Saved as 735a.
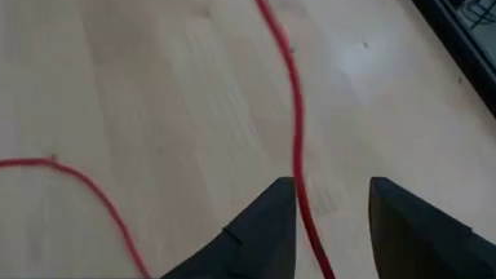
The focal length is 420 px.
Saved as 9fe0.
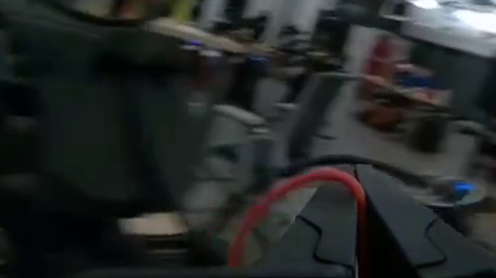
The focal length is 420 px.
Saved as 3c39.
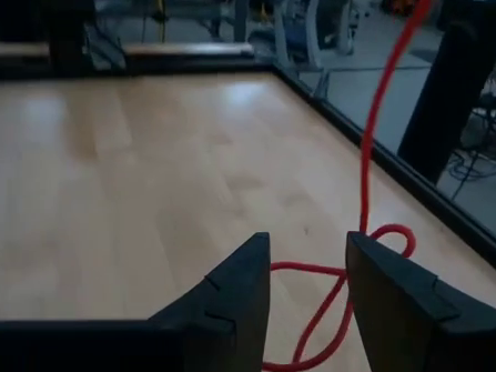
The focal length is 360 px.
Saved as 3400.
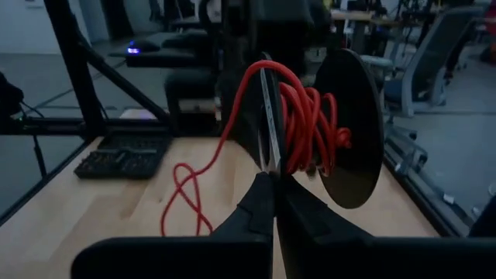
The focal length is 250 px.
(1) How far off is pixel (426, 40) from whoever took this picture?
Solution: 1557 mm
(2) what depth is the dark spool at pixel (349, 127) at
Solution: 104 mm
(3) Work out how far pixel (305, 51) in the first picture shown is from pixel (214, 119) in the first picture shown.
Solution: 101 mm
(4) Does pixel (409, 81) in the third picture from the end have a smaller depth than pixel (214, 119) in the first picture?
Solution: no
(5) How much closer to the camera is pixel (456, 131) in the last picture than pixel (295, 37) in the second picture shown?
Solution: 2320 mm
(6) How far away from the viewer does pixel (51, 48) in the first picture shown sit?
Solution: 261 mm
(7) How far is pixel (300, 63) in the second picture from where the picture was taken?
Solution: 4453 mm
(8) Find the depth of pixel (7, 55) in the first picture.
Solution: 251 mm
